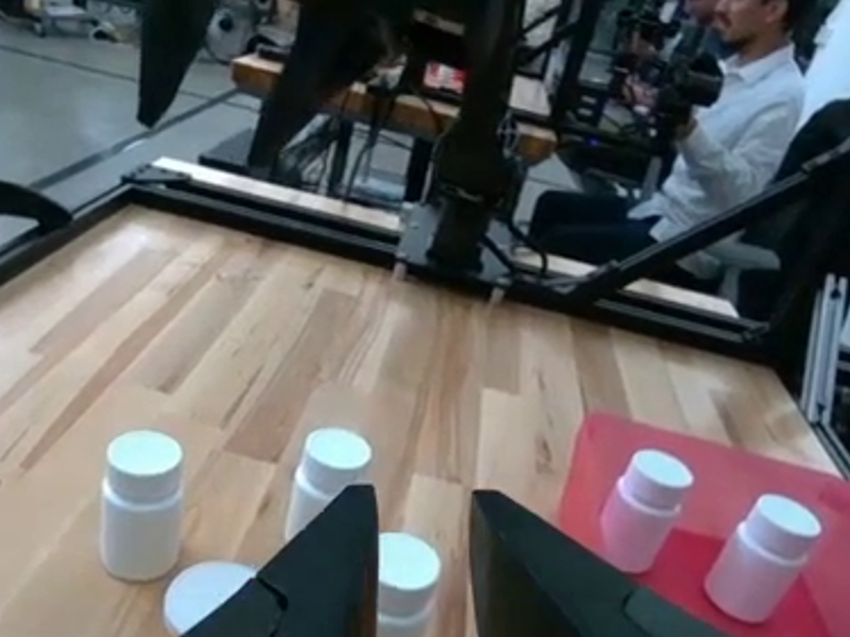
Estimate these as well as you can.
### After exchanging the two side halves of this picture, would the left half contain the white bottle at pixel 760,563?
yes

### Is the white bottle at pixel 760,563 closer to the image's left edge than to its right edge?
no

